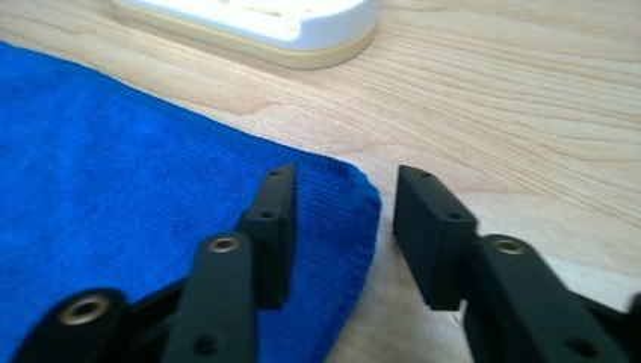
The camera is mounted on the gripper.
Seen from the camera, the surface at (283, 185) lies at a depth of 89 mm.
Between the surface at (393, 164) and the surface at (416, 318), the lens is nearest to the surface at (416, 318).
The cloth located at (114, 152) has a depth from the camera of 138 mm.
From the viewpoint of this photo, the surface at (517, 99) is 139 mm away.
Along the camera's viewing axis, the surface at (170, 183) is 129 mm out.
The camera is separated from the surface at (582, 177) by 119 mm.
